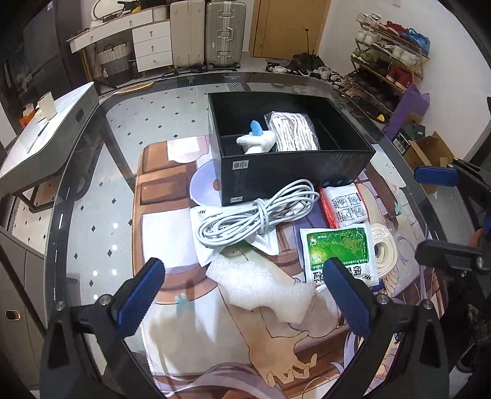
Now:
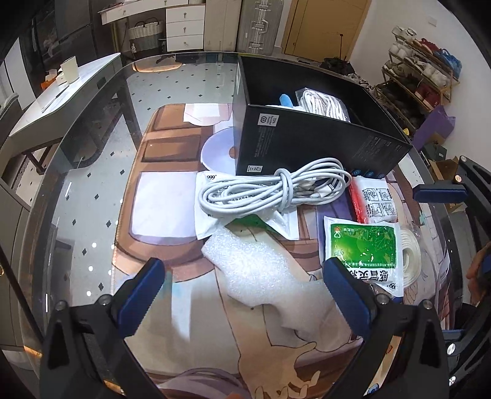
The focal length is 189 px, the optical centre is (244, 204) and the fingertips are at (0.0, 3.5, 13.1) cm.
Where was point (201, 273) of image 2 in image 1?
[207, 290]
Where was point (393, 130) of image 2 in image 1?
[357, 139]
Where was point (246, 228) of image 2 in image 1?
[237, 249]
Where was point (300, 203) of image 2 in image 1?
[277, 223]
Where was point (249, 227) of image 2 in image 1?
[239, 248]
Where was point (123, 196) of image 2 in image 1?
[131, 238]
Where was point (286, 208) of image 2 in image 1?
[266, 230]
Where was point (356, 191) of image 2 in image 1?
[327, 202]
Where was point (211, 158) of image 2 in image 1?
[199, 193]
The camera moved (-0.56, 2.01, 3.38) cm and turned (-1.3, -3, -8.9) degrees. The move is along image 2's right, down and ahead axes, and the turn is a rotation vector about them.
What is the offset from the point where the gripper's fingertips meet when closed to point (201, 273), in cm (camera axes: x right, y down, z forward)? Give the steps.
Same point in image 1: (207, 290)
Lens distortion: small
Without the rotation = (207, 290) rotated by (1.3, 3, 8.9) degrees = (205, 278)
Shift in y = 278 - 273 = 5 px, too small to triangulate
Estimated depth ≈ 12.3 cm
Right of the camera ≈ -3.0 cm
Down from the camera ≈ 4.8 cm
From the fingertips = (right, down, depth) - fingertips = (-3.0, 4.8, 12.3) - (0.0, 3.5, 13.1) = (-3.0, 1.3, -0.8) cm
Would the fingertips close on that exact spot? maybe
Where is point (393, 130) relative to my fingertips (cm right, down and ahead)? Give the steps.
Same point in image 1: (357, 139)
Lens distortion: too large to triangulate
Estimated depth ≈ 14.9 cm
Right of the camera ≈ 16.5 cm
Down from the camera ≈ -8.1 cm
From the fingertips = (right, down, depth) - fingertips = (16.5, -8.1, 14.9) - (0.0, 3.5, 13.1) = (16.5, -11.6, 1.8) cm
Would the fingertips close on that exact spot? no
